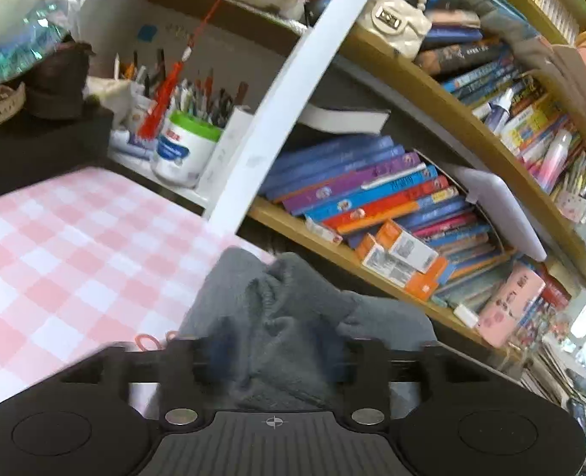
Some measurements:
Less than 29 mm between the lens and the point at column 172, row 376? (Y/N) N
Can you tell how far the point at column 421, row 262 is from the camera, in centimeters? It's roughly 46.8 cm from the lens.
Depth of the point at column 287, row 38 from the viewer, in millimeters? Depth: 449 mm.
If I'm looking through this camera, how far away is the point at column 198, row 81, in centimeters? That's 53.0 cm.
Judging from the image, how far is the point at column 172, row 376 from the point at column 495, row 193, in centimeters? My estimate is 48.2 cm.
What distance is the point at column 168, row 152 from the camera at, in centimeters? Its depth is about 42.8 cm.
